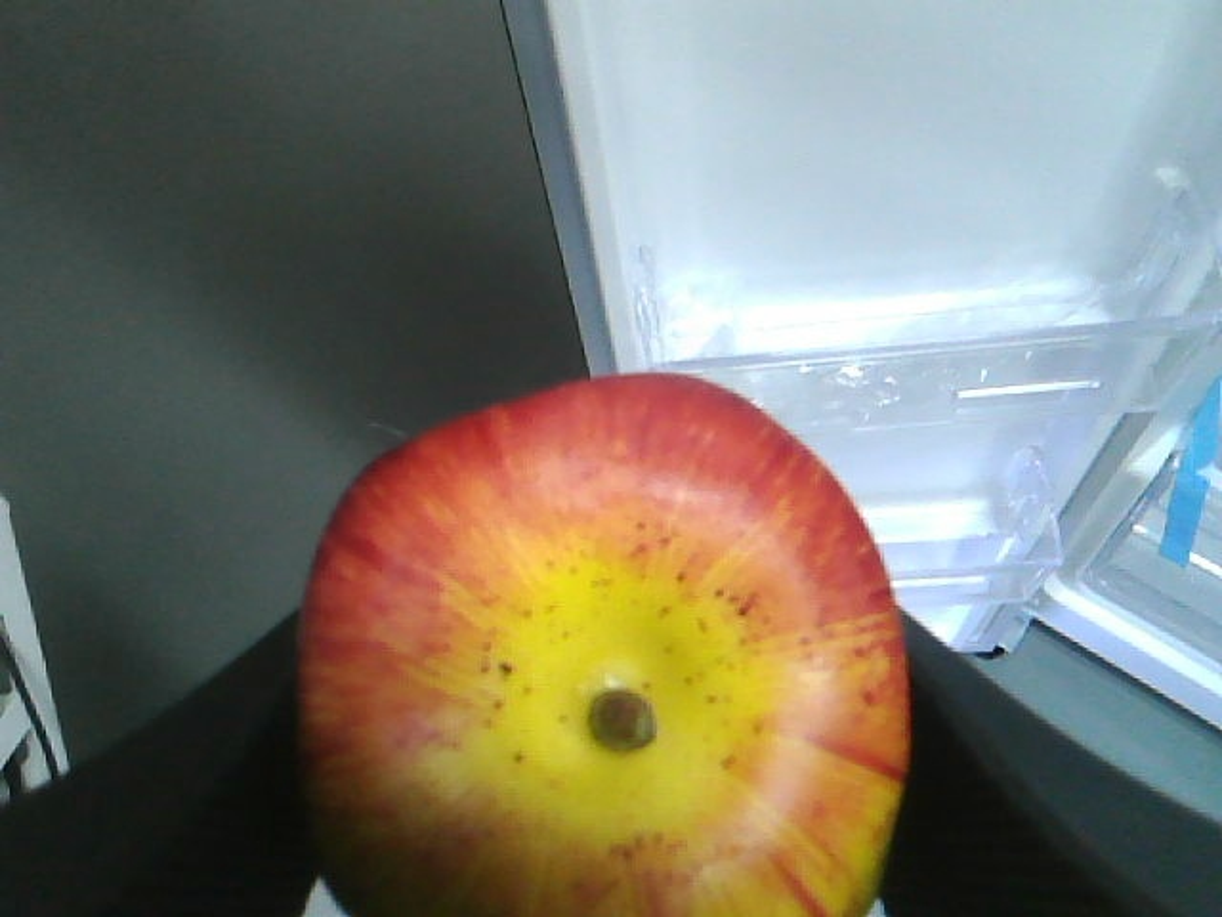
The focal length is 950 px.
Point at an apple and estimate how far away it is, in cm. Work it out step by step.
Position in the image: (604, 669)
Edge pixels: (300, 645), (902, 645)
Size in the image = 902 - 300 = 602 px
True size ≈ 5.8 cm
Distance = focal length * true size / size in the image = 950 * 5.8 / 602 = 9.2 cm
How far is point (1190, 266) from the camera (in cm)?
44.8
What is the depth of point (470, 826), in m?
0.079
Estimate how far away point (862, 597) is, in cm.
9.6
